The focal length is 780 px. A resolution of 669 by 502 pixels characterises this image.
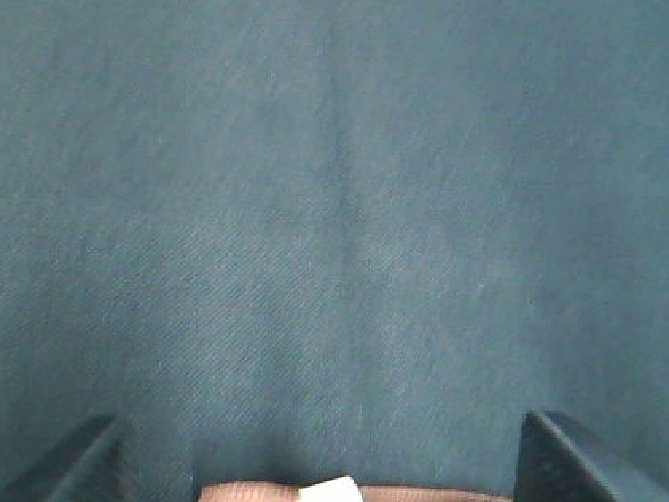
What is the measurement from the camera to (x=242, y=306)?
33.2 cm

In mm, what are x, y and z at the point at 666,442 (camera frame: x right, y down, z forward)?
(168, 97, 403)

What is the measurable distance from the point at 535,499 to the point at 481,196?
30.4 cm

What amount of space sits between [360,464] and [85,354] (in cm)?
12.2

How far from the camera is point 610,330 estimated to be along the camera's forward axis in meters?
0.413

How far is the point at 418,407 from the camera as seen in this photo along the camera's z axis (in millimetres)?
352

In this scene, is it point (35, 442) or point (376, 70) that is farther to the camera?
point (376, 70)

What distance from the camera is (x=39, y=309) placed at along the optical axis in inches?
11.65

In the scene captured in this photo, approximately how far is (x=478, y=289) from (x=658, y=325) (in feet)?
0.373

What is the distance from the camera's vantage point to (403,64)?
0.410m

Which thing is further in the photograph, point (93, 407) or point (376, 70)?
point (376, 70)

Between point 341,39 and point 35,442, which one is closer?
point 35,442

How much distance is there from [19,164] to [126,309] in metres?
0.071

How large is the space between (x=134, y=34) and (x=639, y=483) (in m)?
0.311

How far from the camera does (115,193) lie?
1.062ft

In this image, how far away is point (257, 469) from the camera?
1.023 ft

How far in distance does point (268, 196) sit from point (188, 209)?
0.125 ft

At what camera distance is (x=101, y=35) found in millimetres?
344

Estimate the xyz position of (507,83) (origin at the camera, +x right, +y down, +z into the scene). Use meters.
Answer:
(0.095, -0.092, 0.436)

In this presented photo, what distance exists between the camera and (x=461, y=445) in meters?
0.354

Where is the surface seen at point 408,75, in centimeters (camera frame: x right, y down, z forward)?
(3.8, -9.1, 40.9)
